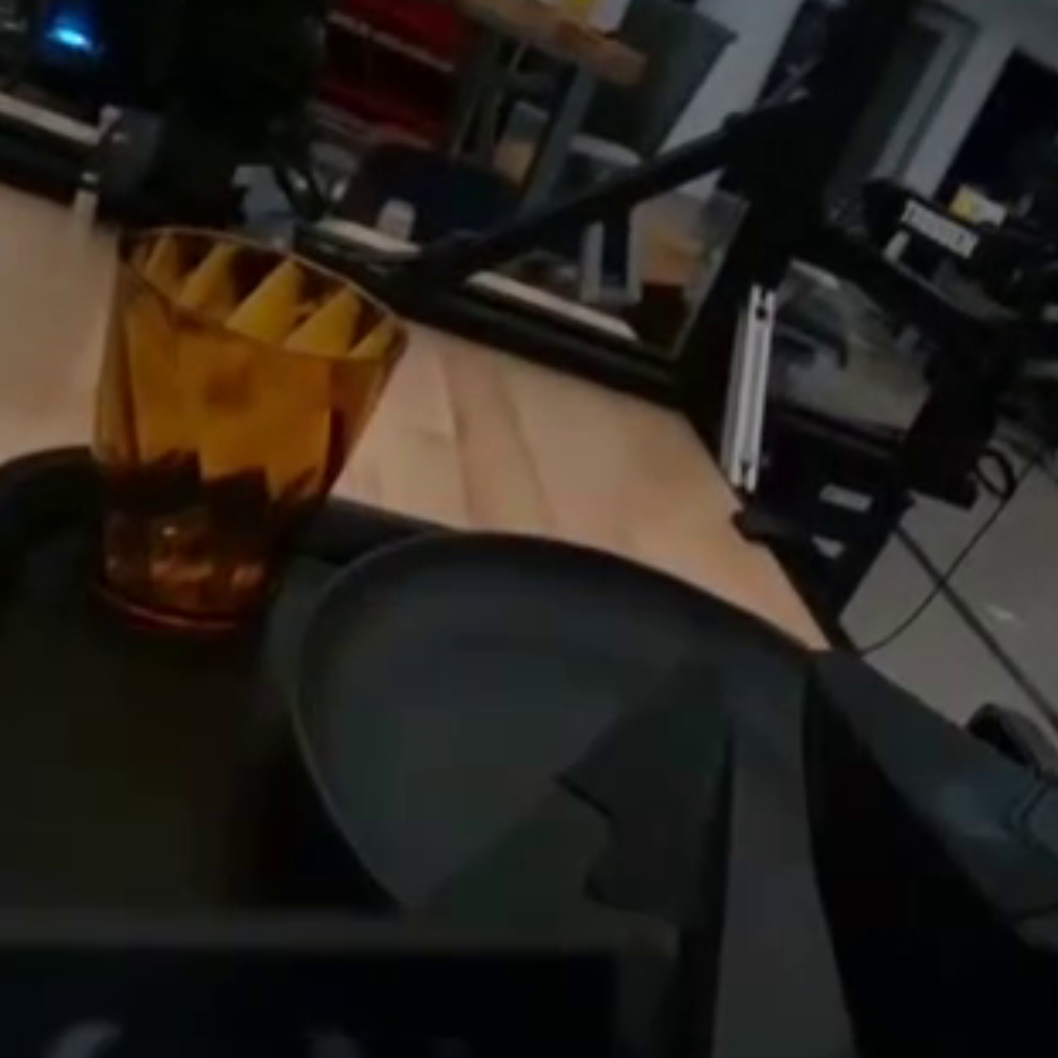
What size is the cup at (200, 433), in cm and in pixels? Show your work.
Real size ~ 12.7 cm
Opposite edges: (121, 600), (285, 256)
Size in pixels = sqrt((285 - 121)**2 + (600 - 256)**2) = 381 px
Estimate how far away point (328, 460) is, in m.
0.36
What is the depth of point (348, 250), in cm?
74.9
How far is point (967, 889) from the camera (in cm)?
6.4
